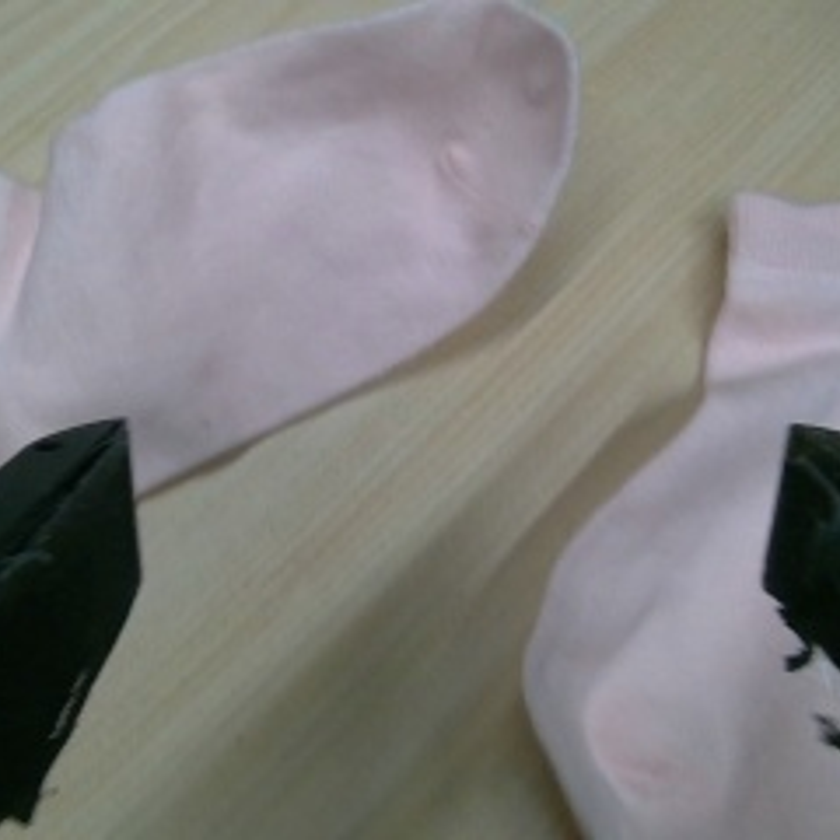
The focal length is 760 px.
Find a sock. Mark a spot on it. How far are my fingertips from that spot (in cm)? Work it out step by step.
Where the fingertips would meet: at (450, 470), depth ≈ 11.4 cm
Sock: at (288, 215), depth ≈ 17.9 cm
Ahead = object depth - fingertip depth = 17.9 - 11.4 = 6.5 cm
Right of the fingertips ≈ -3.2 cm
Down from the fingertips ≈ -5.6 cm
Total distance = √(ahead² + right² + down²) = √(6.5² + (-3.2)² + (-5.6)²) = 9.2 cm
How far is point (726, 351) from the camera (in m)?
0.173
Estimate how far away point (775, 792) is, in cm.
14.9
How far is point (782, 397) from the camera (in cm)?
16.7
